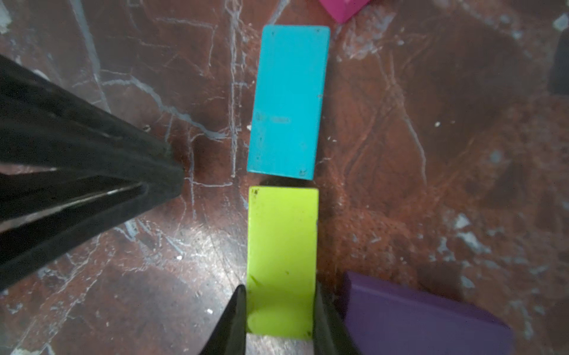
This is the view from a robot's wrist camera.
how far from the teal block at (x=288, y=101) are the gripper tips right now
82 mm.
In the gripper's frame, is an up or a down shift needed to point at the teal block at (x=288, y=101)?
Up.
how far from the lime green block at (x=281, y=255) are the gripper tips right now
23 mm.
